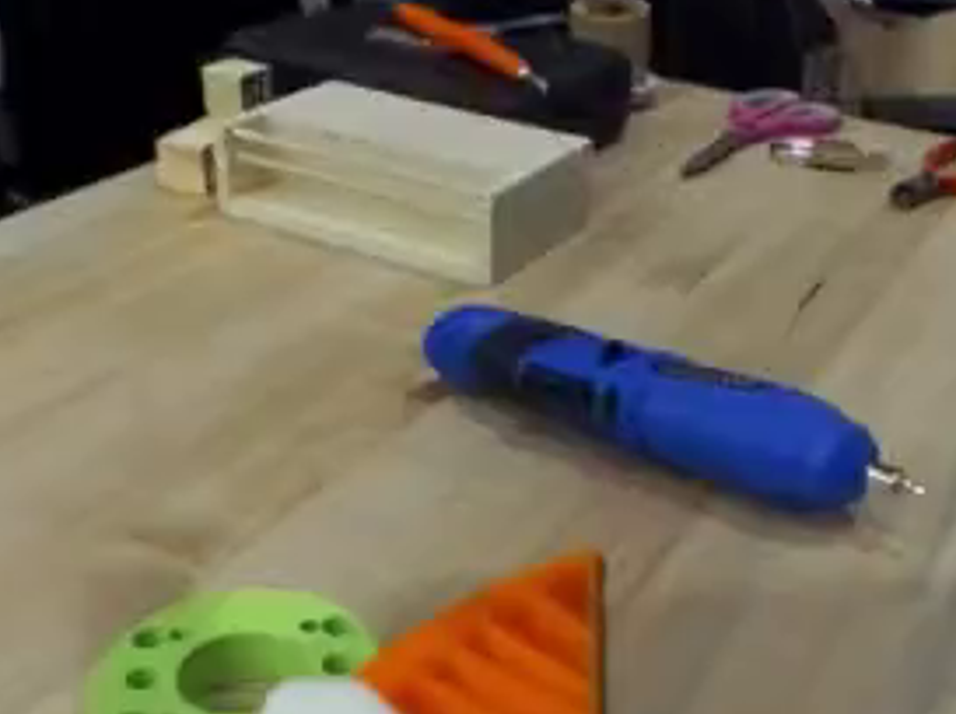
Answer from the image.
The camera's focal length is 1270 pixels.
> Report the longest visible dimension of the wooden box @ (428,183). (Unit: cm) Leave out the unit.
20.9
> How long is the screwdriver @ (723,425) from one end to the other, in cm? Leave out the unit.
21.8
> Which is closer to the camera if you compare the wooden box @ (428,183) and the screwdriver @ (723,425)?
screwdriver
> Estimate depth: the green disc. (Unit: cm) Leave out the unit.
39.1
